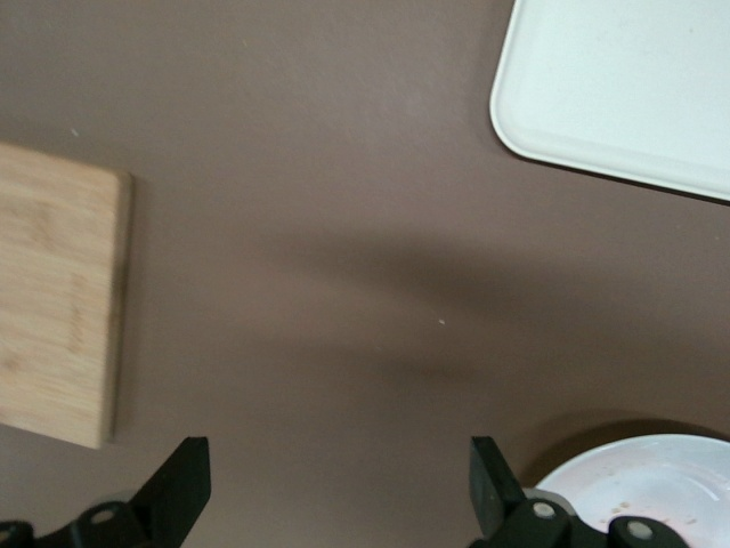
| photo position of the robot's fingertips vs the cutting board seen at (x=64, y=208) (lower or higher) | lower |
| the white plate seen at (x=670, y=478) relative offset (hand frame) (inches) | right: 9.5; down: 4.2; forward: 6.4 |
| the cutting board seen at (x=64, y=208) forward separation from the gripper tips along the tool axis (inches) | 6.9 |
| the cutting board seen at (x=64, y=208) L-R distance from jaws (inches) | left: 8.6 |
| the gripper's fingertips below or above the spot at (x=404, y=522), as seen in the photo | above |
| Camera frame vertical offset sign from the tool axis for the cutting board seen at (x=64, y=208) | up |
